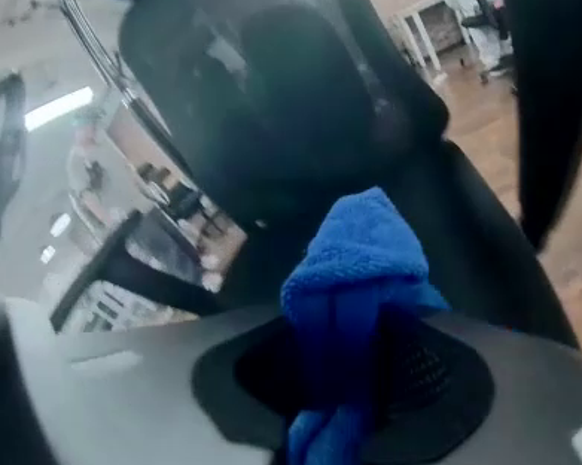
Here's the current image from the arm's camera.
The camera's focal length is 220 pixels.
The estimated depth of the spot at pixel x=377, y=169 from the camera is 34.5 centimeters.
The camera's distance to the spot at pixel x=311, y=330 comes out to 8.4 centimeters.
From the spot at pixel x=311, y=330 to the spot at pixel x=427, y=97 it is 34.4 centimeters.
